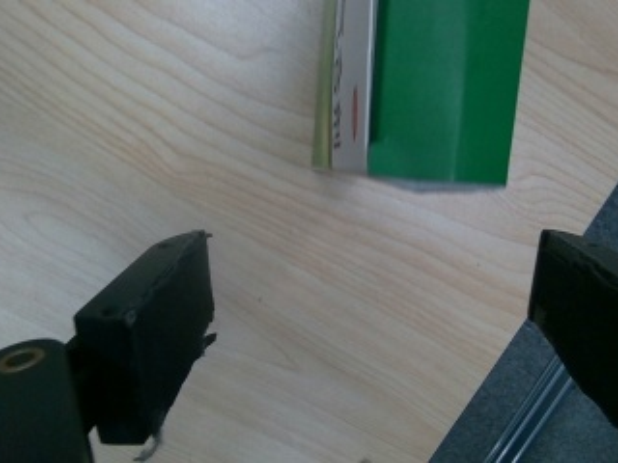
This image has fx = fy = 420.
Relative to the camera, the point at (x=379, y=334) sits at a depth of 23.1 cm.
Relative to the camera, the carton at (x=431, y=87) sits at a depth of 6.9 cm.
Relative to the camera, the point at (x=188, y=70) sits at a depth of 20.1 cm.
